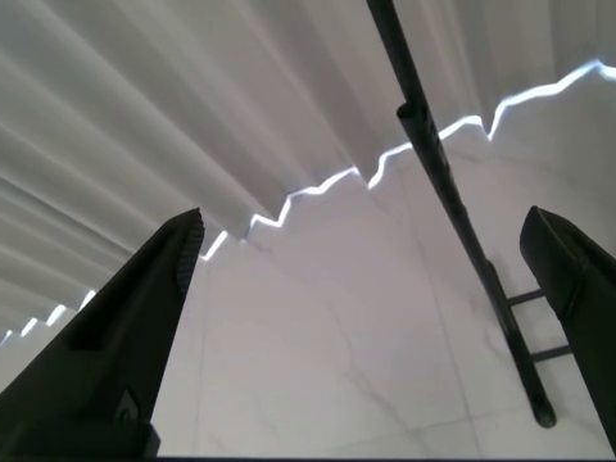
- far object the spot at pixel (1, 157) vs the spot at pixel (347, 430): spot at pixel (1, 157)
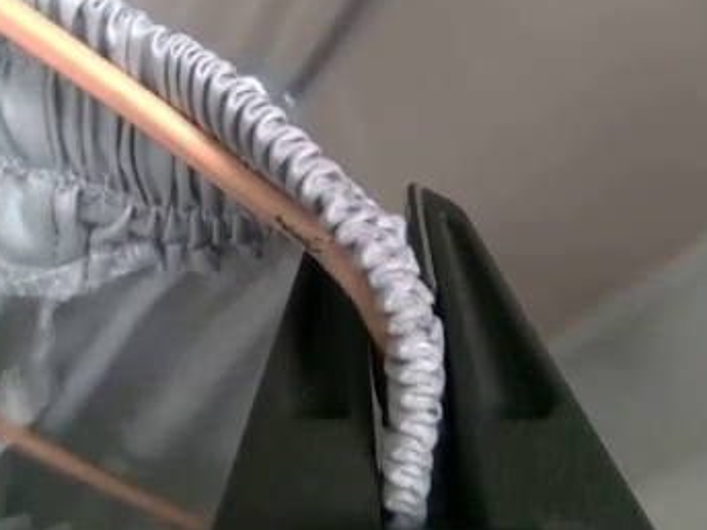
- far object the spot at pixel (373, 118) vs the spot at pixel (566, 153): spot at pixel (373, 118)
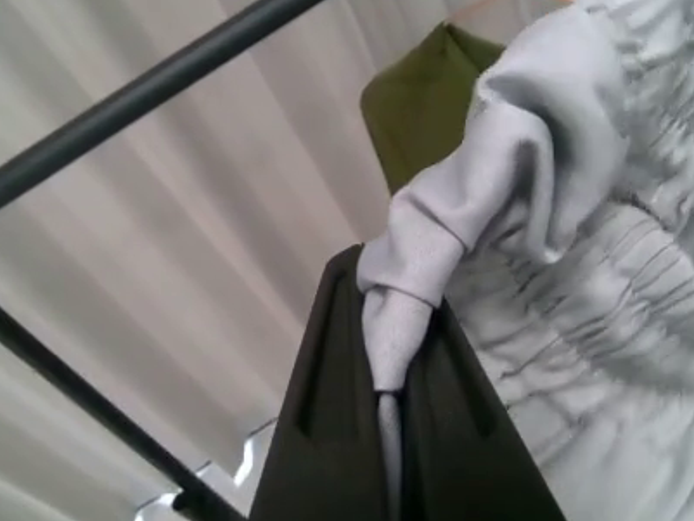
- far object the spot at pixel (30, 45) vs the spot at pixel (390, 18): spot at pixel (390, 18)
